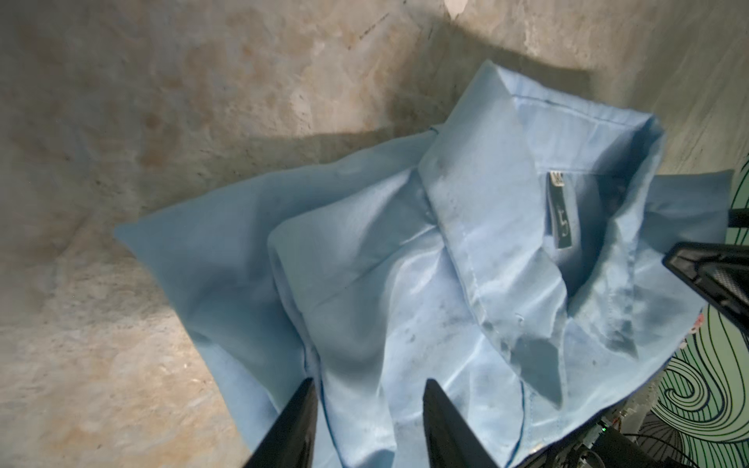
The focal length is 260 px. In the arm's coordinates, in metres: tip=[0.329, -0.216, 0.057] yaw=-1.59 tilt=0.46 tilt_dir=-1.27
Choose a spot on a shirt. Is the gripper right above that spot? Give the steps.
Shirt: pixel (405, 264)
Going straight down, the gripper lands at: (326, 315)
Offset right in the picture: about 0.021 m
Offset up in the picture: about 0.038 m
Picture right, in the arm's axes = (cos(yaw), sin(yaw)) = (cos(-1.59), sin(-1.59)) = (-0.019, -1.000)
Picture up, in the arm's axes = (-sin(yaw), cos(yaw)) = (1.000, -0.019)
Move = offset right * picture right + offset up * picture up = 0.021 * (-0.019, -1.000) + 0.038 * (1.000, -0.019) = (0.038, -0.022) m
Goal = tip + move = (0.329, -0.216) + (0.038, -0.022) = (0.367, -0.238) m
Distance to move = sqrt(0.038^2 + (-0.022)^2) = 0.044 m
Lined up (within 0.02 m)? 0.044 >= 0.02, so no
